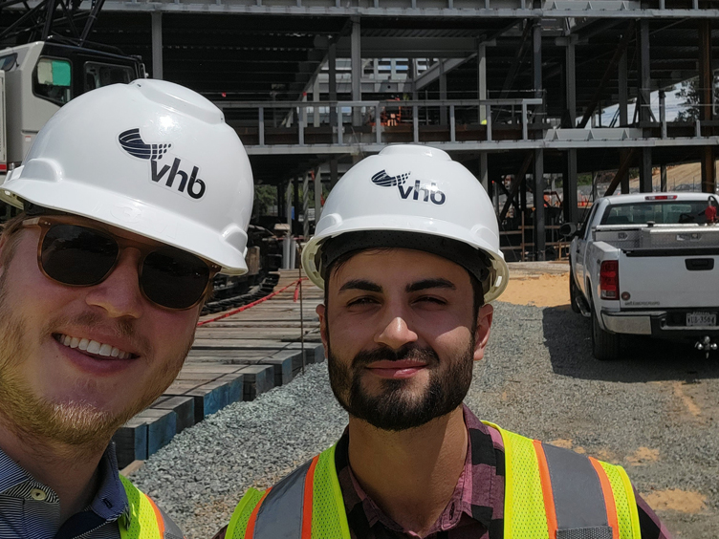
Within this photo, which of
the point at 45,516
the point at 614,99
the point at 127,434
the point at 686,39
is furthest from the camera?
the point at 614,99

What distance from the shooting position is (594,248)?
9.83 m

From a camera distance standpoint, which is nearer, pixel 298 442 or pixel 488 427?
pixel 488 427

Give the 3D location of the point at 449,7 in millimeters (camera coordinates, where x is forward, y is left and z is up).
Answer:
(22494, -2601, 7589)

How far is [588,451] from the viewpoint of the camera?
642 cm

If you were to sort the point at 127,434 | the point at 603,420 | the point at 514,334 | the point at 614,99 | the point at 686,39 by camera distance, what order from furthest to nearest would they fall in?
the point at 614,99, the point at 686,39, the point at 514,334, the point at 603,420, the point at 127,434

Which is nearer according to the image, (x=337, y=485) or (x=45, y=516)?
(x=45, y=516)

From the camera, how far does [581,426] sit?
7.09m

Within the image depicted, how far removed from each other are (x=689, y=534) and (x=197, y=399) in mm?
3699

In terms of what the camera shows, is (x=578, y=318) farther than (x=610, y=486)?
Yes

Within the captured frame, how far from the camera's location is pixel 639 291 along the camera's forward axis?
28.8 feet

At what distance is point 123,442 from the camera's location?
5219 mm

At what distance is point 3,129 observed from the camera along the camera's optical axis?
358 inches

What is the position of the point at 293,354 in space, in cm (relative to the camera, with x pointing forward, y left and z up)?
(835, 72, -92)

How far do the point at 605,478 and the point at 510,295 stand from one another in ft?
48.7

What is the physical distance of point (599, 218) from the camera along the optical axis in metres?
11.5

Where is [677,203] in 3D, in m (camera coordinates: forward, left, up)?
(11.71, -4.68, 0.98)

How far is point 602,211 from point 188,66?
1959cm

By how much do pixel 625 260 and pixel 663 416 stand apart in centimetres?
205

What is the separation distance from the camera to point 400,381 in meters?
2.02

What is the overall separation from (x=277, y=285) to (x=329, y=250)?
14.1 meters

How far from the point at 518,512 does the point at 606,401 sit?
633 centimetres

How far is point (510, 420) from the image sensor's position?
7.31m
